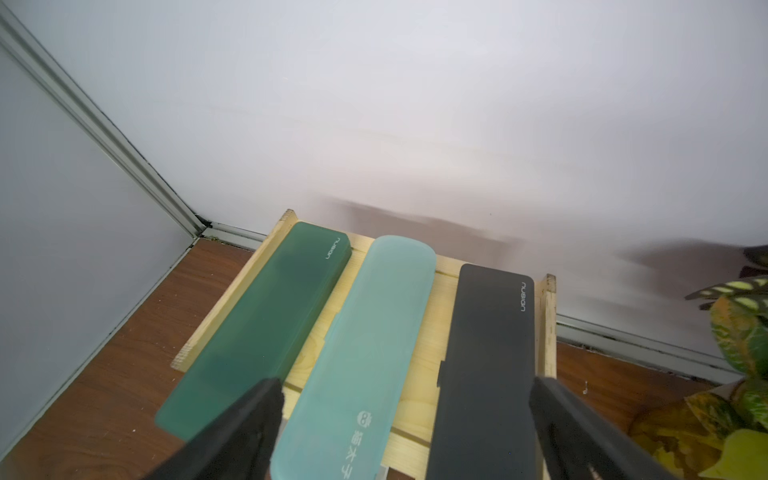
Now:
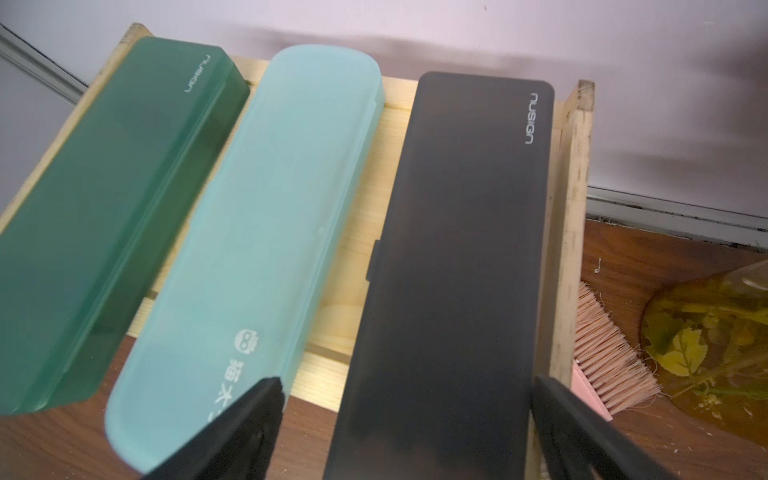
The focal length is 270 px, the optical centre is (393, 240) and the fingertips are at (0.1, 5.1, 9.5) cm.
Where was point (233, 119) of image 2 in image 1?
[342, 269]
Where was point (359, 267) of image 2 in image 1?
[422, 376]
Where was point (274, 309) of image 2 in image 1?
[380, 398]
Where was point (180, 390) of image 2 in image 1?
[322, 451]
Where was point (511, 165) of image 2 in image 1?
[513, 323]
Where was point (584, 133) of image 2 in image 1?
[552, 305]
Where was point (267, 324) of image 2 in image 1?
[376, 408]
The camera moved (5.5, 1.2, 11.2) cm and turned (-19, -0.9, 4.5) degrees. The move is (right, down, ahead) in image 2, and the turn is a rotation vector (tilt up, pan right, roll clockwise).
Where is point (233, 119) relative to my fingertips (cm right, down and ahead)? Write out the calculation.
In image 1: (342, 269)
Lens distortion: small
Without the rotation = (342, 269) rotated by (19, 0.9, -4.5) degrees = (344, 182)
Parallax in x = 344 - 233 = 111 px
Pixels from centre = 344 - 393 = -49 px
Depth = (focal length × move right - pixels from centre × move ahead) / parallax = (270 × 5.5 - (-49) × 11.2) / 111 = (1485 - (-548.8)) / 111 = 2033.8 / 111 = 18.3 cm
Right of the camera ≈ -10.9 cm
Down from the camera ≈ -7.7 cm
From the fingertips = (right, down, depth) - fingertips = (-10.9, -7.7, 18.3) - (0.1, 5.1, 9.5) = (-11.0, -12.8, 8.8) cm
Would the fingertips close on that exact spot? no
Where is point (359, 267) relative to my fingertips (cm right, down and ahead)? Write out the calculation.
In image 1: (422, 376)
Lens distortion: small
Without the rotation = (422, 376) rotated by (19, 0.9, -4.5) degrees = (430, 274)
Parallax in x = 430 - 359 = 71 px
Pixels from centre = 430 - 393 = 37 px
Depth = (focal length × move right - pixels from centre × move ahead) / parallax = (270 × 5.5 - 37 × 11.2) / 71 = (1485 - 414.4) / 71 = 1070.6 / 71 = 15.1 cm
Right of the camera = (x - centre x) × depth / focal length = (359 - 393) × 15.1 / 270 = -1.9 cm
Down from the camera = (y - centre y) × depth / focal length = (267 - 240) × 15.1 / 270 = 1.5 cm
From the fingertips = (right, down, depth) - fingertips = (-1.9, 1.5, 15.1) - (0.1, 5.1, 9.5) = (-2.0, -3.6, 5.6) cm
Would the fingertips close on that exact spot? no
